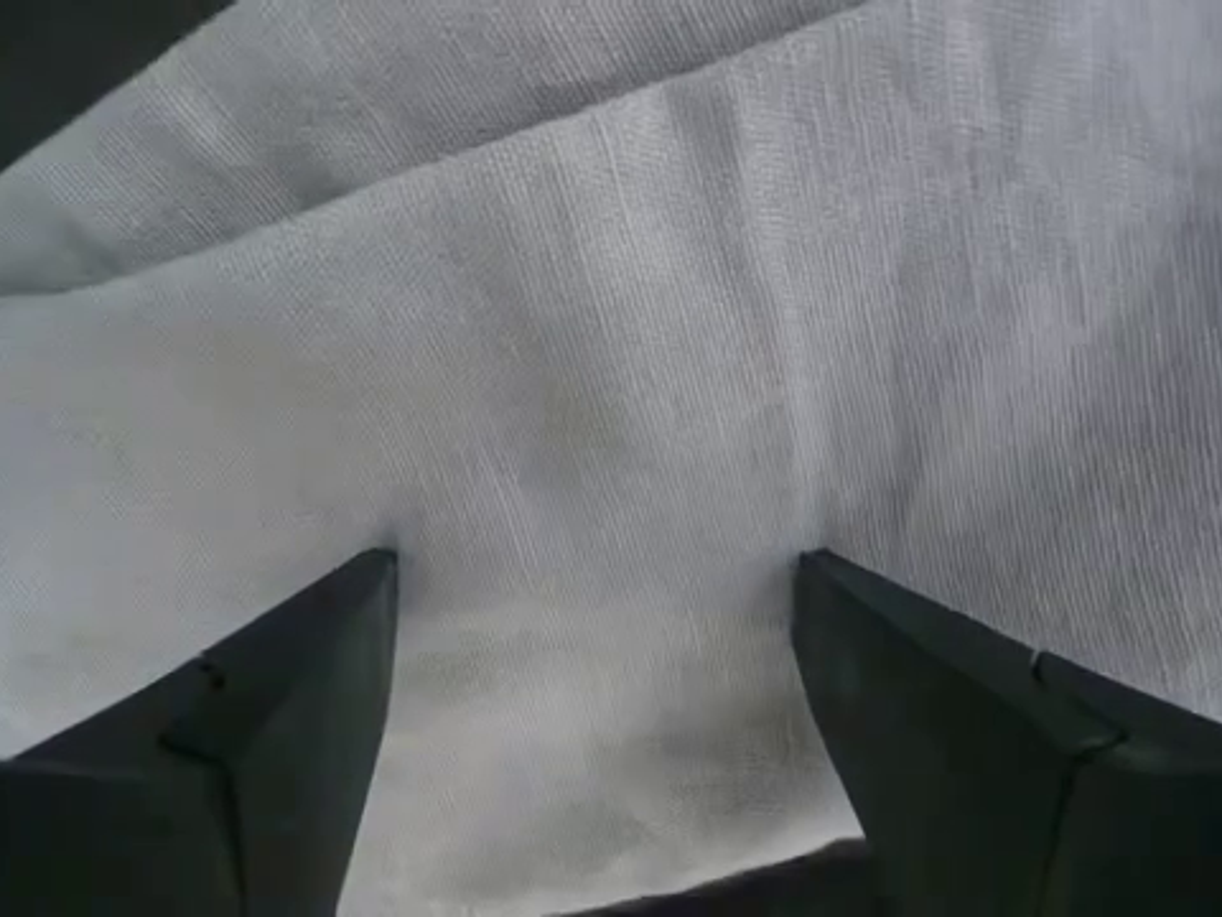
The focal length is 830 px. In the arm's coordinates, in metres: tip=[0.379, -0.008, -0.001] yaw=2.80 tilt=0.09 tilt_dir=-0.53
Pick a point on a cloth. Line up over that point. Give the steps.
Cloth: pixel (691, 332)
Going straight down, the gripper lands at: (617, 595)
Error right in the picture ≈ 0.006 m
Error up in the picture ≈ 0.036 m
Picture right, in the arm's axes = (cos(yaw), sin(yaw)) = (cos(2.80), sin(2.80)) = (-0.942, 0.335)
Picture up, in the arm's axes = (-sin(yaw), cos(yaw)) = (-0.335, -0.942)
Move = error right × picture right + error up × picture up = 0.006 × (-0.942, 0.335) + 0.036 × (-0.335, -0.942) = (-0.018, -0.032) m
Goal = tip + move = (0.379, -0.008) + (-0.018, -0.032) = (0.361, -0.040) m
Distance to move = √((-0.018)² + (-0.032)²) = 0.037 m
Lined up before the move (within 0.02 m)? 0.037 ≥ 0.02, so no
